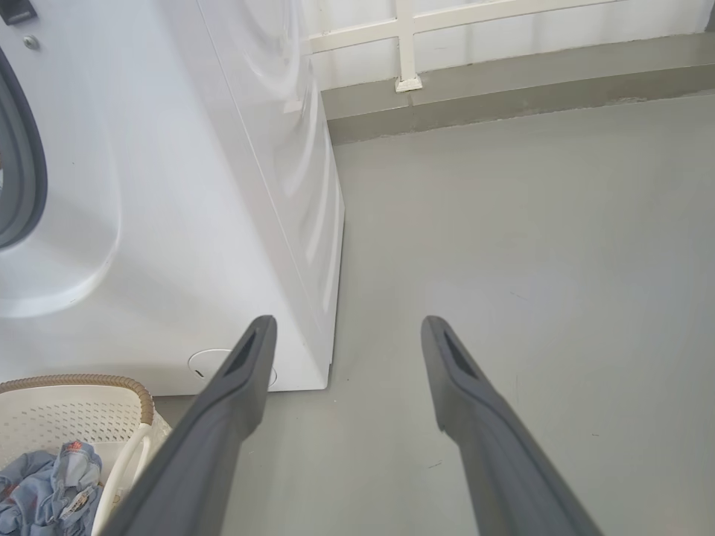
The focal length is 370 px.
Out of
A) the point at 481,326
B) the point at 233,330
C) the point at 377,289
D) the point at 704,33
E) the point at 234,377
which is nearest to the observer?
the point at 234,377

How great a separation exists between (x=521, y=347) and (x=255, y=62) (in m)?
0.432

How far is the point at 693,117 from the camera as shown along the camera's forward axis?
78.5 centimetres

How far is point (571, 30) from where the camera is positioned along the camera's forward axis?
0.981 metres

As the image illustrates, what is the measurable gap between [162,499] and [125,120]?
231 millimetres

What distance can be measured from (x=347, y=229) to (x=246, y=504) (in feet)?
1.526

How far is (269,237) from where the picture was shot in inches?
11.78

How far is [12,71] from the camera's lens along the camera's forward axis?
0.208 metres

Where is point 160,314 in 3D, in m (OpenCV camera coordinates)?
(-0.192, 0.045, 0.351)

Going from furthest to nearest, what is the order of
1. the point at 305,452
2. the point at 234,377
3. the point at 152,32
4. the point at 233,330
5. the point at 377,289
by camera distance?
1. the point at 377,289
2. the point at 305,452
3. the point at 233,330
4. the point at 152,32
5. the point at 234,377

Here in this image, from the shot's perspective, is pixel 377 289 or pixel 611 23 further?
pixel 611 23

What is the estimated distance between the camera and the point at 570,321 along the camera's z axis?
0.490 meters

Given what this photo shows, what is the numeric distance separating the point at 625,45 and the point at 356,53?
0.705 meters

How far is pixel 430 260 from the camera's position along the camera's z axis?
2.015ft

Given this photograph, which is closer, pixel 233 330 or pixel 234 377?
pixel 234 377

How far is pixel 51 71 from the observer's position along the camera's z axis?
207 millimetres

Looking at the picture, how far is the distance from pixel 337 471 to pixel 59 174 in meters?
0.381

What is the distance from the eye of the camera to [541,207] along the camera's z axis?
0.663 metres

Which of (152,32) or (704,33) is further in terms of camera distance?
(704,33)

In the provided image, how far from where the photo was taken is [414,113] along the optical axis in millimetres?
925

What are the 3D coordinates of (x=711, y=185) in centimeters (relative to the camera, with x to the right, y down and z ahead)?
(59.5, -13.8, 62.7)

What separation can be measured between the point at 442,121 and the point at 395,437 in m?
0.782

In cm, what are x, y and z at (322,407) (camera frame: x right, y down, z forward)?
(-4.3, 17.2, 45.6)
